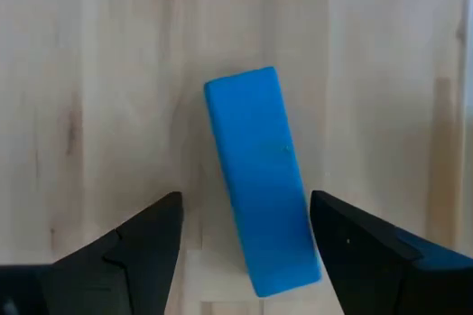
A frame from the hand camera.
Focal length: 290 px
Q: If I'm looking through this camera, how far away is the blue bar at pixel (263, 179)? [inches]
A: 3.9
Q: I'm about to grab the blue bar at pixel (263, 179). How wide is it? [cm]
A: 2.5
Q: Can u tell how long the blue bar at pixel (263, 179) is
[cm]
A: 7.6
